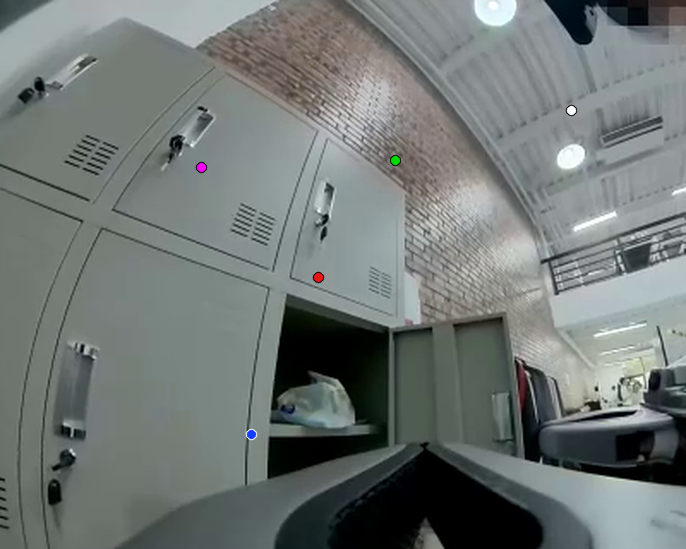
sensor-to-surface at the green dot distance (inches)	67.0
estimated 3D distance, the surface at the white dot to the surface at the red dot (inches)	193.8
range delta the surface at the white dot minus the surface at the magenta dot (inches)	93.3
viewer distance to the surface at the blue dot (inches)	12.6
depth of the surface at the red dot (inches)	19.6
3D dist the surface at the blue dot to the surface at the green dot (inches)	69.2
